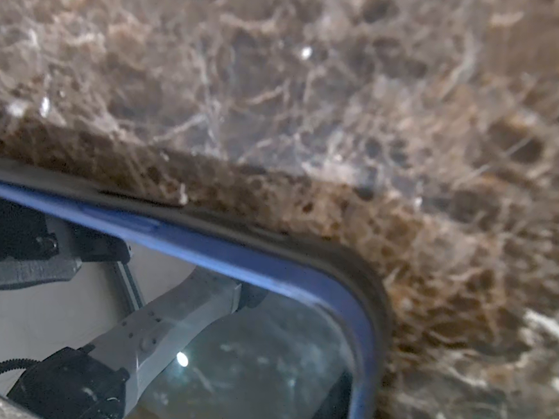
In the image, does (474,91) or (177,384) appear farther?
(177,384)

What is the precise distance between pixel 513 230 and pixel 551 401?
0.03m

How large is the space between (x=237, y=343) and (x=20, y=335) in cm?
7.6

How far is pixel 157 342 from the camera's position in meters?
0.10

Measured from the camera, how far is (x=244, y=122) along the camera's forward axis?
0.263 ft

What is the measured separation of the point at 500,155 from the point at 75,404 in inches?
5.10

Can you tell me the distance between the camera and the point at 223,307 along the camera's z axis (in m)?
0.09

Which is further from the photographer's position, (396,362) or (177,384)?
(177,384)

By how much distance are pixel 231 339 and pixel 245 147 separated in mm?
38

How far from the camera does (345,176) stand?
0.244 feet

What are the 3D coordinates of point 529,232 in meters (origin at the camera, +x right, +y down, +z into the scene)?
(0.038, 0.003, 0.064)

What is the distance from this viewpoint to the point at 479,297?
0.07 m

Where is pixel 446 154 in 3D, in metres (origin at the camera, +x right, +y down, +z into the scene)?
(0.026, -0.008, 0.066)

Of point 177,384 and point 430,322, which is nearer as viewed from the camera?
point 430,322

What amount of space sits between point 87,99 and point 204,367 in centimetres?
5.9

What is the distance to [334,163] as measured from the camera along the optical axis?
0.07 meters

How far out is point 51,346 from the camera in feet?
0.40

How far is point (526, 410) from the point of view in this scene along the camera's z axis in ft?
0.23

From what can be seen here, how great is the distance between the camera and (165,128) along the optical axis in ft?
0.29

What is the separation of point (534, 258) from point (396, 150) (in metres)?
0.03

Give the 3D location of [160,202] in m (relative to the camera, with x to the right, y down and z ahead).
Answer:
(-0.025, -0.001, 0.094)
